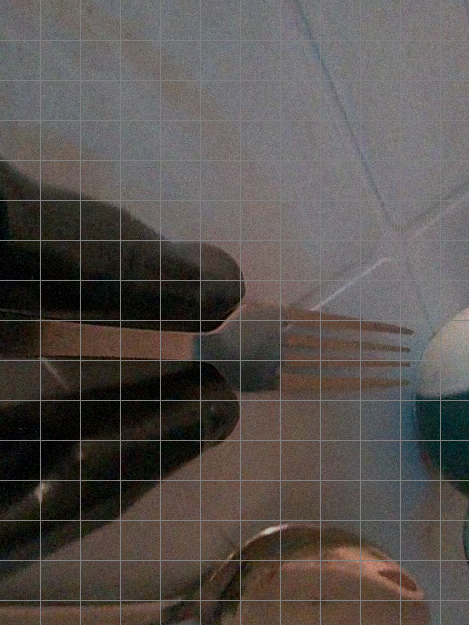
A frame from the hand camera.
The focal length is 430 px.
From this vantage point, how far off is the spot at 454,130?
15.1 cm
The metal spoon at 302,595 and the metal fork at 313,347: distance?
6.3 cm
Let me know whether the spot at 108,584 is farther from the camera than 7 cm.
yep
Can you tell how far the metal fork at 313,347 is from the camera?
12.0 cm
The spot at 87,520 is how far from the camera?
6.1 cm
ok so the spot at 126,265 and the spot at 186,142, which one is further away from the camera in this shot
the spot at 186,142
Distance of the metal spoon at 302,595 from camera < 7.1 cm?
nope
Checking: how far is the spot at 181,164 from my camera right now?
10.0 cm
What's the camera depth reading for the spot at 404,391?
14.1 cm
